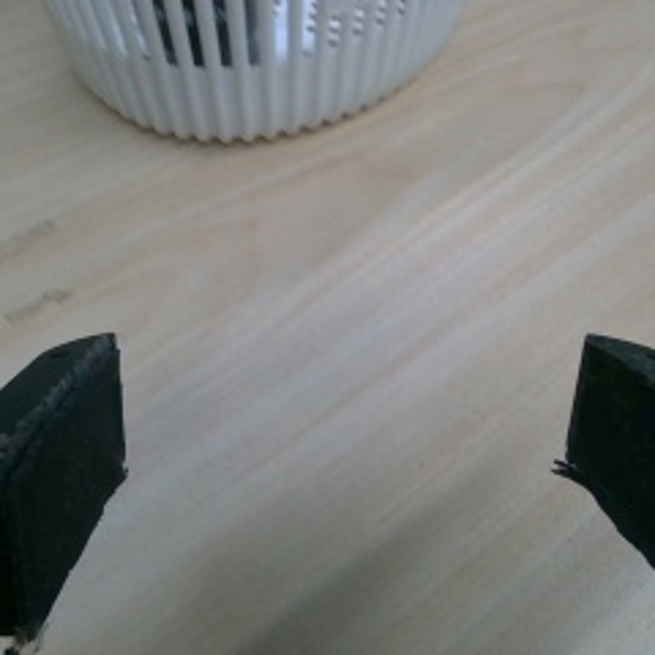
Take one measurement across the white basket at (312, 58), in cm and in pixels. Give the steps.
Actual size ≈ 11.2 cm
Opposite edges: (77, 70), (416, 70)
Size in the image = 416 - 77 = 339 px
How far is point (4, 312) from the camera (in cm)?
16.4
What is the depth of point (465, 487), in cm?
13.8
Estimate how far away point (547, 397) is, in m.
0.15
